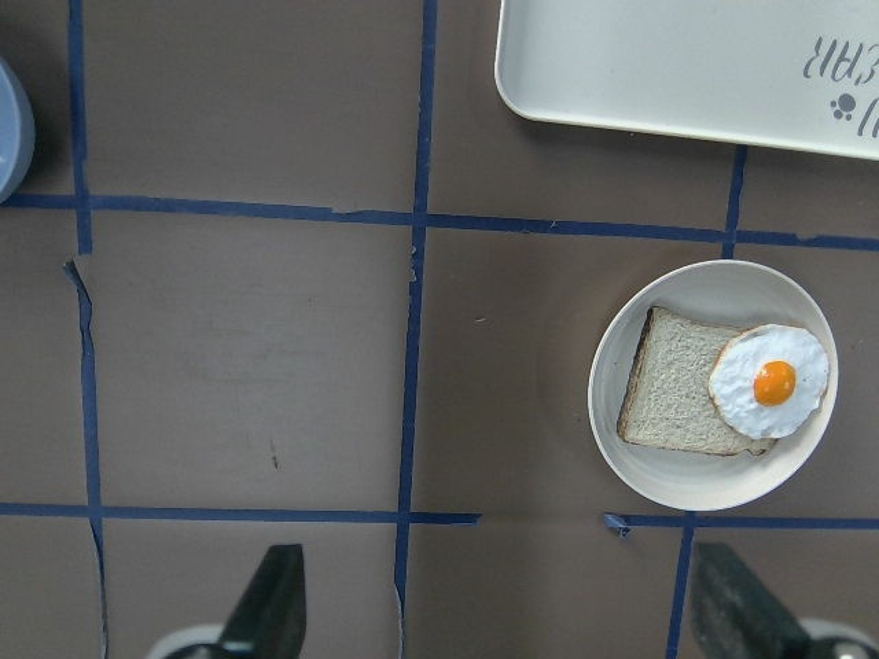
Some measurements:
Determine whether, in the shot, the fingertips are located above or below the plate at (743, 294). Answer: below
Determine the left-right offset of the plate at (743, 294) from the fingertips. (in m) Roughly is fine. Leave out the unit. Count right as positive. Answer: 0.22
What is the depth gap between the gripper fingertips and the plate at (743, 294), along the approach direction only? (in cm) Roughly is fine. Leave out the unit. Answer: 34
